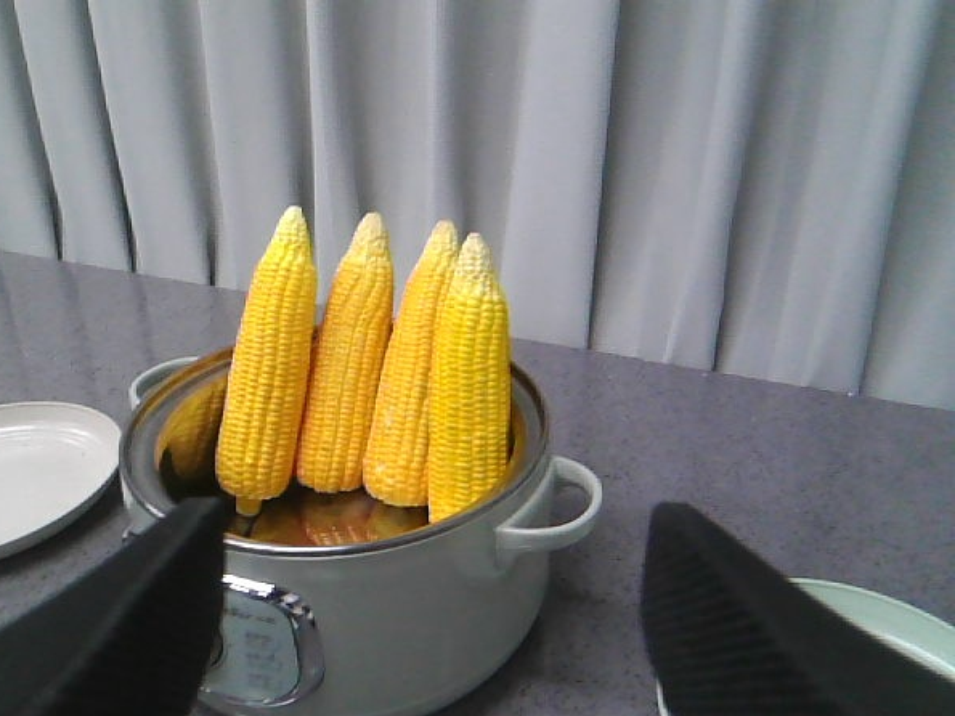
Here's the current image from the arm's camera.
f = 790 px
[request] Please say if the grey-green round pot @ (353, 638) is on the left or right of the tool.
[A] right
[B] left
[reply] B
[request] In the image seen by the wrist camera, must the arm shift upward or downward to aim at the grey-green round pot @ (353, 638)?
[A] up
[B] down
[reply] B
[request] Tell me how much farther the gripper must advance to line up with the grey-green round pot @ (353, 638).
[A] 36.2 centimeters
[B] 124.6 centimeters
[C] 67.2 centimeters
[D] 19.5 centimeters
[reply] D
